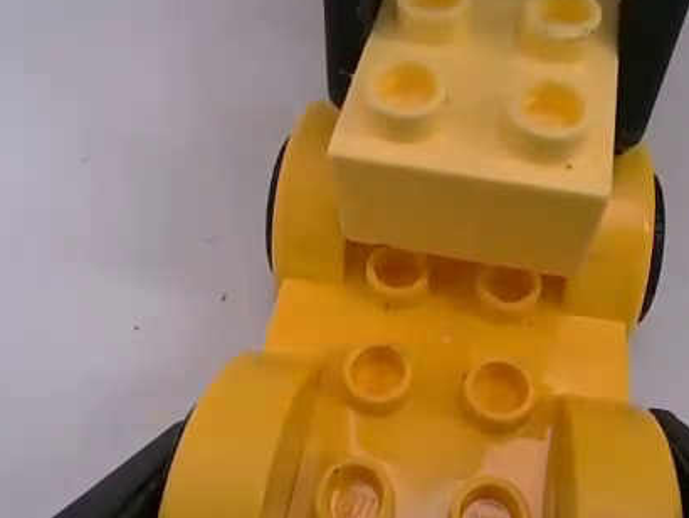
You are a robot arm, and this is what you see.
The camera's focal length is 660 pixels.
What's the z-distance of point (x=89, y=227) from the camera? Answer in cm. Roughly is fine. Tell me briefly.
About 13 centimetres from the camera.
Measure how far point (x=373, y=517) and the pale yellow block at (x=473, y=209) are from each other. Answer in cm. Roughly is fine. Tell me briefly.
About 4 centimetres apart.
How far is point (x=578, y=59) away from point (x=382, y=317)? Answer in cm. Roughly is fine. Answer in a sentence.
The distance is about 4 centimetres.
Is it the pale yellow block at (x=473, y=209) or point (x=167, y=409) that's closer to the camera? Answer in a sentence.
The pale yellow block at (x=473, y=209) is nearer the lens.
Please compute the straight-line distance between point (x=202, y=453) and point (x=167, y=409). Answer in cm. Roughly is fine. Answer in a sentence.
They're about 4 centimetres apart.
